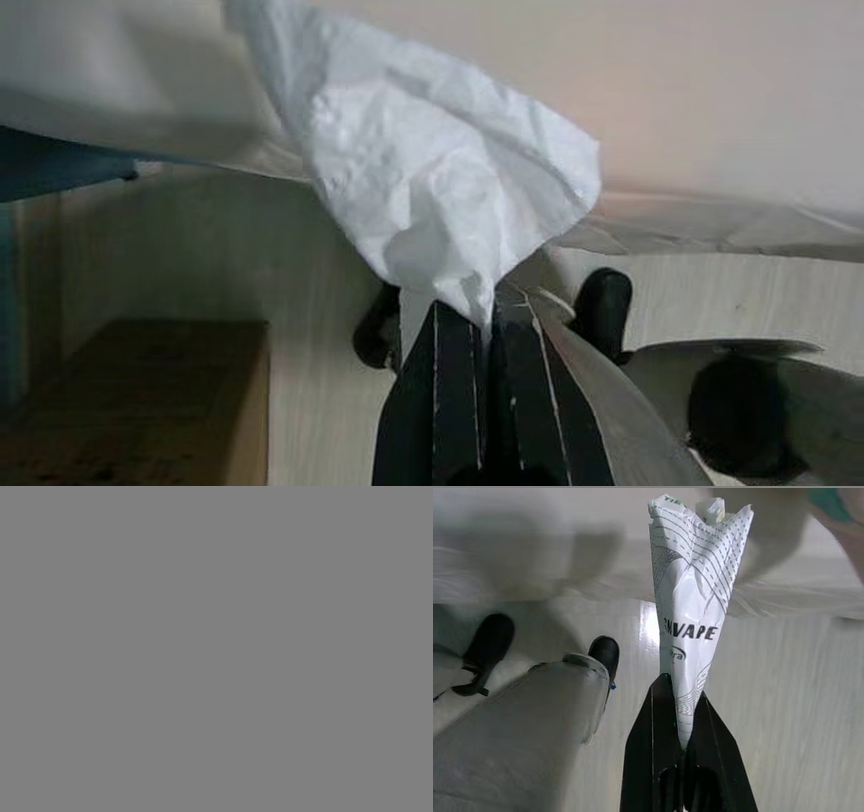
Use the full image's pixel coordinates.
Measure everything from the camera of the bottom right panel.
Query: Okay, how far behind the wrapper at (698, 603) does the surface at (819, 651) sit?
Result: Roughly 0.666 meters.
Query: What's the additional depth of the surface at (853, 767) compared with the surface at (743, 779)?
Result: Roughly 0.790 meters farther from the camera.
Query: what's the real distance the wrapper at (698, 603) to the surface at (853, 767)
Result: roughly 1.088 meters
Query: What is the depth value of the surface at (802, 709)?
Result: 0.776 meters, roughly.
